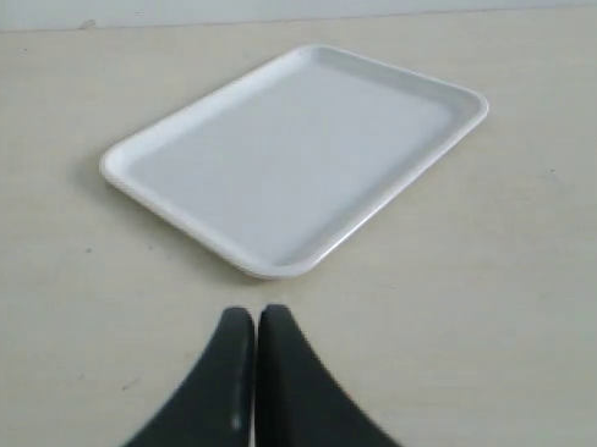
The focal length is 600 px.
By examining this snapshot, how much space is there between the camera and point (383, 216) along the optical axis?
390mm

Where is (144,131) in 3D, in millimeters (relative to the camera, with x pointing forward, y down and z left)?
(456, -71, 118)

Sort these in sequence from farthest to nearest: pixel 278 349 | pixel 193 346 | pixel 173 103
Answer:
pixel 173 103
pixel 193 346
pixel 278 349

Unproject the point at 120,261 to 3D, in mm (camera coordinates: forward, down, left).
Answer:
(366, 24, 109)

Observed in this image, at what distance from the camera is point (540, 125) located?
0.464m

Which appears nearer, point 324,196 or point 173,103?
point 324,196

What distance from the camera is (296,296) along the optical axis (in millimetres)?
343

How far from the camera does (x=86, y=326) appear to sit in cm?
33.0

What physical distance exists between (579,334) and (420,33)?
0.359 metres

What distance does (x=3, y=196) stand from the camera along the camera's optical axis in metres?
0.416

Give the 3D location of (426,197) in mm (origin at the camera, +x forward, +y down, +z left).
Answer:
(405, -18, -84)

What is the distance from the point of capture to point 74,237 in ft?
1.260

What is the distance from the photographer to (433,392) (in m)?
0.298

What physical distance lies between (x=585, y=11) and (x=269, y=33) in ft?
1.028

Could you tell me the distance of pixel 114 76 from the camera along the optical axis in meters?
0.545

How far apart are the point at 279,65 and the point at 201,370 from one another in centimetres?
47.5

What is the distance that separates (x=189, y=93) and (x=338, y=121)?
138mm

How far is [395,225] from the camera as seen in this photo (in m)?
0.384

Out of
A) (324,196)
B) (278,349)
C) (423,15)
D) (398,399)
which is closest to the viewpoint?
(278,349)

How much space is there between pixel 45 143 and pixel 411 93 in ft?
0.981

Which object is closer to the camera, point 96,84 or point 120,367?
point 120,367

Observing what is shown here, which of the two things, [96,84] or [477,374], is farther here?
[96,84]

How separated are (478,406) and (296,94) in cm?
30.2
